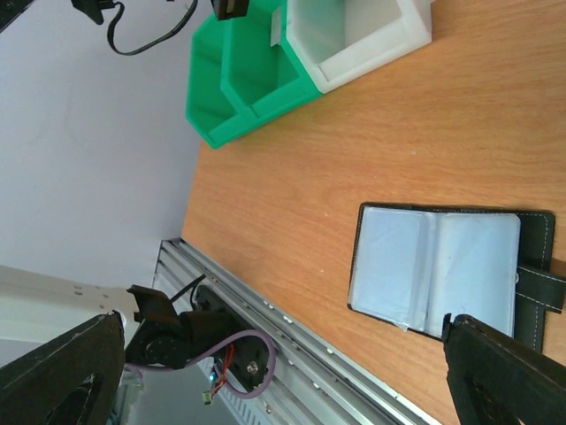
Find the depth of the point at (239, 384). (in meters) 0.447 m.
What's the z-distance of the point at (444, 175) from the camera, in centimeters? 28.2 cm.
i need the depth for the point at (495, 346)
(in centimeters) 7.2 cm.
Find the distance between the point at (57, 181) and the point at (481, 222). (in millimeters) 645 mm.
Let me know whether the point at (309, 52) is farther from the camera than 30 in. No.
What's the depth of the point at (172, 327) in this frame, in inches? 15.9 in.
